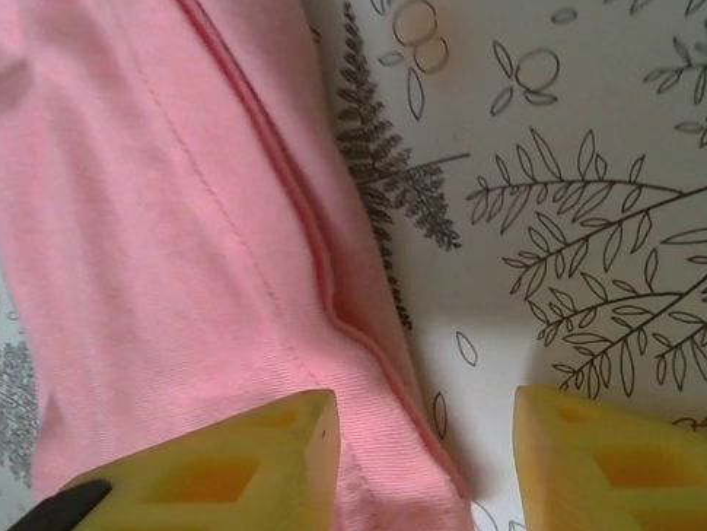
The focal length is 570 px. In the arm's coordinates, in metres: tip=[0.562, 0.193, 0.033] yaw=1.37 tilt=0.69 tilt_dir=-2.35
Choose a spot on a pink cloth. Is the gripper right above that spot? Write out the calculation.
Pink cloth: pixel (190, 261)
Going straight down, the gripper lands at: (461, 389)
Gap right in the picture ≈ -0.053 m
Gap up in the picture ≈ 0.022 m
Picture right, in the arm's axes = (cos(yaw), sin(yaw)) = (cos(1.37), sin(1.37)) = (0.199, 0.980)
Picture up, in the arm's axes = (-sin(yaw), cos(yaw)) = (-0.980, 0.199)
Move = gap right * picture right + gap up * picture up = -0.053 * (0.199, 0.980) + 0.022 * (-0.980, 0.199) = (-0.032, -0.048) m
New position = tip + move = (0.562, 0.193) + (-0.032, -0.048) = (0.530, 0.145) m
Length of the move = sqrt((-0.032)^2 + (-0.048)^2) = 0.058 m
Lined up (within 0.02 m)? 0.058 >= 0.02, so no
